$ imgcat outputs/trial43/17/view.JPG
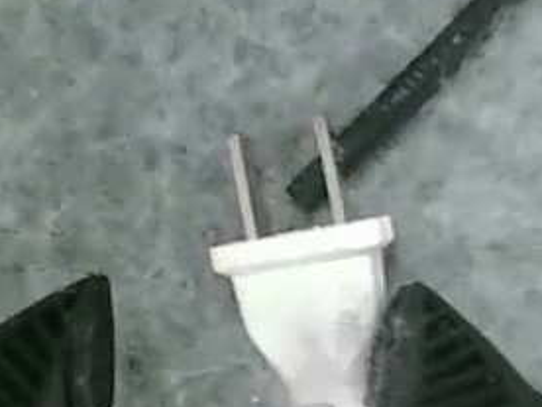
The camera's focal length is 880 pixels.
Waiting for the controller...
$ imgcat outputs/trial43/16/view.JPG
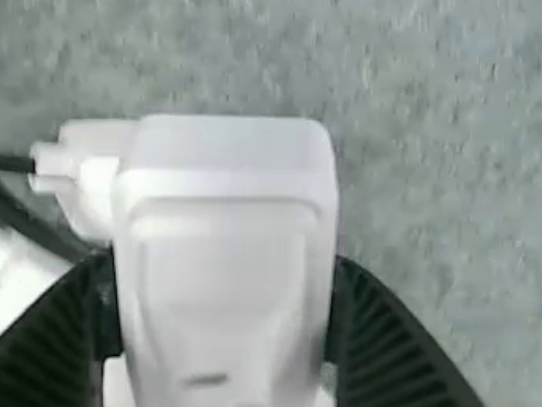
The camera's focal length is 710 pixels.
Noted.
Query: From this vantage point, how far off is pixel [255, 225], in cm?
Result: 11.5 centimeters.
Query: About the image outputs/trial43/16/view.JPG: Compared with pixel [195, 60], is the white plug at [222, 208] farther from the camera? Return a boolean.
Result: False
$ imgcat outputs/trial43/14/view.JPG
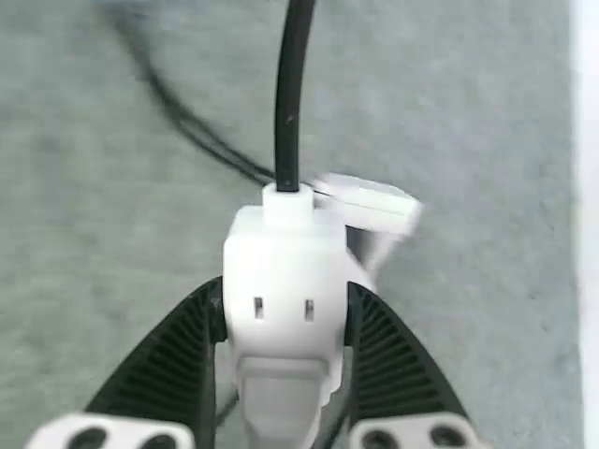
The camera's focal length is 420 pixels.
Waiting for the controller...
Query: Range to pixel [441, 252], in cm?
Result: 28.1 centimeters.
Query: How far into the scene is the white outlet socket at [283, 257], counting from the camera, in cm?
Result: 11.1 centimeters.
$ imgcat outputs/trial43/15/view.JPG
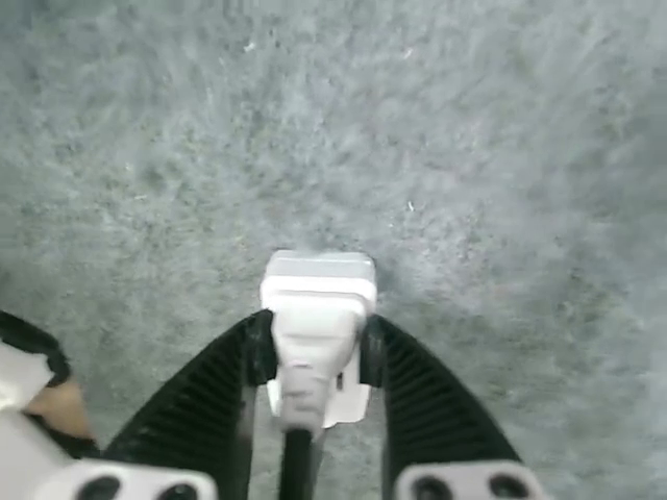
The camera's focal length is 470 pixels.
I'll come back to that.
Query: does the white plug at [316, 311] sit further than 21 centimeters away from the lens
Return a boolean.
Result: False
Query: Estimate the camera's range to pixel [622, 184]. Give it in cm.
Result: 11.1 centimeters.
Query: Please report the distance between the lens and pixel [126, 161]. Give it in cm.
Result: 12.2 centimeters.
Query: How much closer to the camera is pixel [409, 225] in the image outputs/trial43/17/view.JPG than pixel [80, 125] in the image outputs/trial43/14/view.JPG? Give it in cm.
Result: 5.2 centimeters.
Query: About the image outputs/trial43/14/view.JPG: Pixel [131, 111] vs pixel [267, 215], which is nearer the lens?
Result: Pixel [267, 215].
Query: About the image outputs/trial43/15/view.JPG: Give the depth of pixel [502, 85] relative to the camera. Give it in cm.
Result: 10.3 centimeters.
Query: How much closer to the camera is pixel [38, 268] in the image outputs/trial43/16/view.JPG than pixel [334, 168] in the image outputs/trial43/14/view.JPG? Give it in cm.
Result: 8.4 centimeters.
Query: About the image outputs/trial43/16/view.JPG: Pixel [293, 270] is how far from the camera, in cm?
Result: 11.5 centimeters.
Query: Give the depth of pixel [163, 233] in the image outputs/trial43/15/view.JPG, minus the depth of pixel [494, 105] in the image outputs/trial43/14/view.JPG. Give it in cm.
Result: -13.9 centimeters.
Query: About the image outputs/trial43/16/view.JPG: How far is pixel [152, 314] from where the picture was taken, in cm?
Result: 11.3 centimeters.
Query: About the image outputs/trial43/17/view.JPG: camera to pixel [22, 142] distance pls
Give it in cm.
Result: 13.8 centimeters.
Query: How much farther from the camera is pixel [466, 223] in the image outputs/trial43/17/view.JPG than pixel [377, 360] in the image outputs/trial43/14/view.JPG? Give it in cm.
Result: 3.6 centimeters.
